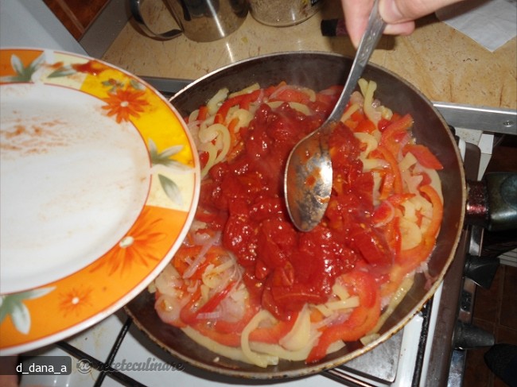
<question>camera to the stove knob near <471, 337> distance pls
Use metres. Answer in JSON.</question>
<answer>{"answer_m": 0.474}</answer>
